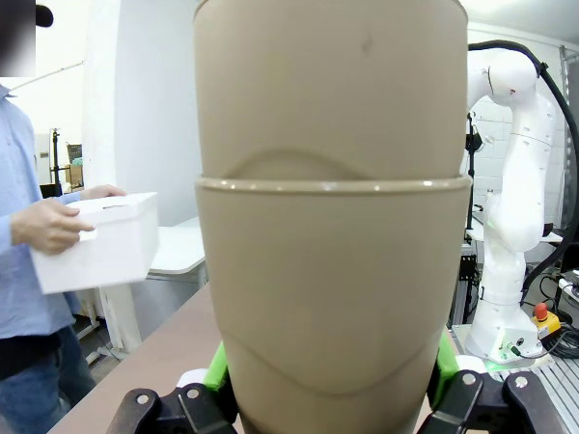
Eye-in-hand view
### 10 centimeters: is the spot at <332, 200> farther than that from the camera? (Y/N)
N

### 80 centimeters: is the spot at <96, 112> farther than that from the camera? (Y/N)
Y

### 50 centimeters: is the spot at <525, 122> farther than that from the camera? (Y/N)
Y

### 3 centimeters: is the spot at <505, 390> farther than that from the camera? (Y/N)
Y

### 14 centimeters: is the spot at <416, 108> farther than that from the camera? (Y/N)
N

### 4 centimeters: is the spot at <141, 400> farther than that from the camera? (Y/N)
Y

